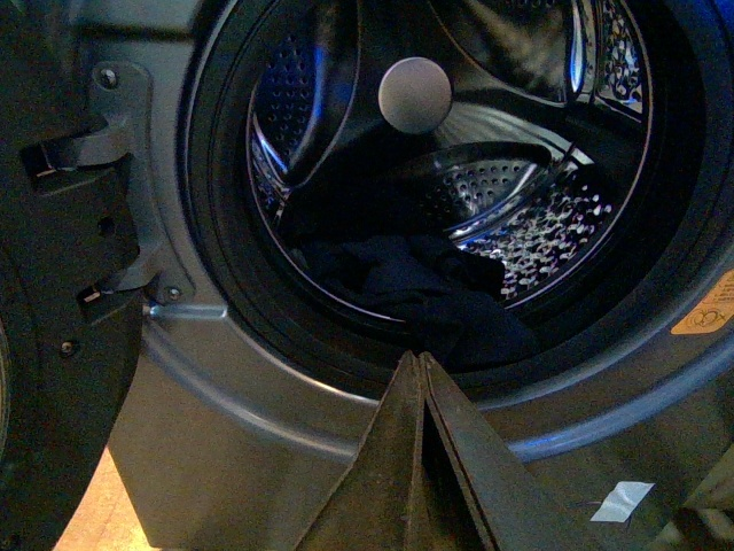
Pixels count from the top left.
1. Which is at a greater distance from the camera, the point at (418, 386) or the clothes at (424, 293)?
Probably the clothes at (424, 293).
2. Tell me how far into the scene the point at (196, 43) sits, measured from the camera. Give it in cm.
The depth is 24.0 cm.
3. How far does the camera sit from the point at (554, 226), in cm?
The depth is 69.2 cm.
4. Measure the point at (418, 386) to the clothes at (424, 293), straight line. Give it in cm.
Straight line: 35.0 cm.
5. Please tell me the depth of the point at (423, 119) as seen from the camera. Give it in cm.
69.8 cm.
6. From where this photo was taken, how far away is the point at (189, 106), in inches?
About 10.2 in.
